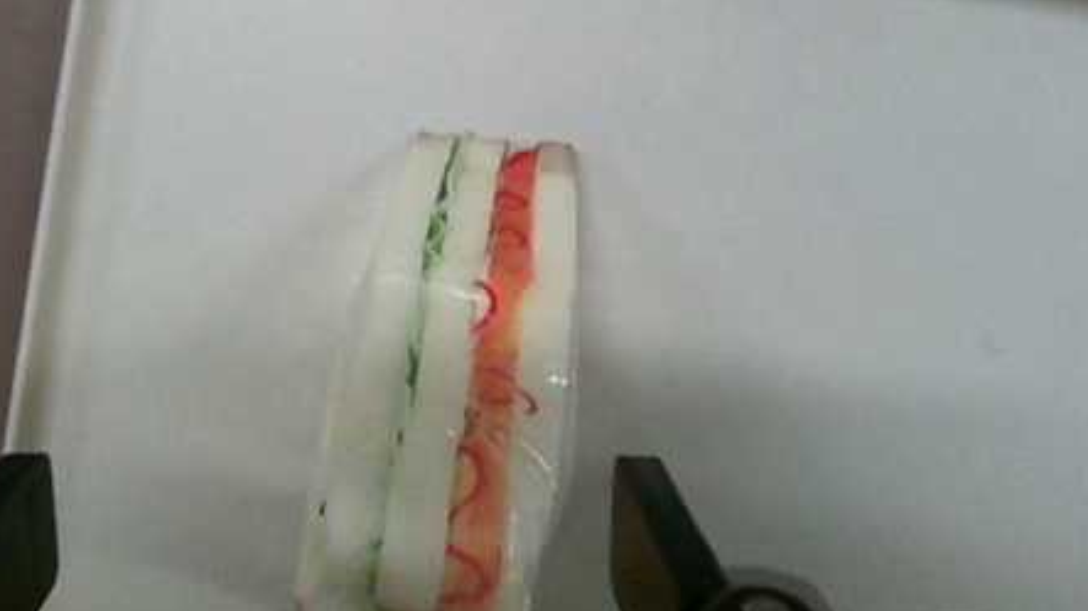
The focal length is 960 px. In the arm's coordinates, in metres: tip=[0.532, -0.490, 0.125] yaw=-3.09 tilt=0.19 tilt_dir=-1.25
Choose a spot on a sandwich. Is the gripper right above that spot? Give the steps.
Sandwich: at (450, 423)
Spot straight below the gripper: (365, 410)
Offset right in the picture ≈ 0.019 m
Offset up in the picture ≈ -0.003 m
Picture right, in the arm's axes = (cos(yaw), sin(yaw)) = (cos(-3.09), sin(-3.09)) = (-0.999, -0.052)
Picture up, in the arm's axes = (-sin(yaw), cos(yaw)) = (0.052, -0.999)
Move = offset right × picture right + offset up × picture up = 0.019 × (-0.999, -0.052) + (-0.003) × (0.052, -0.999) = (-0.019, 0.002) m
Target = tip + move = (0.532, -0.490) + (-0.019, 0.002) = (0.513, -0.488) m
Length of the move = √((-0.019)² + 0.002²) = 0.019 m
Lined up (within 0.02 m)? 0.019 < 0.02, so yes
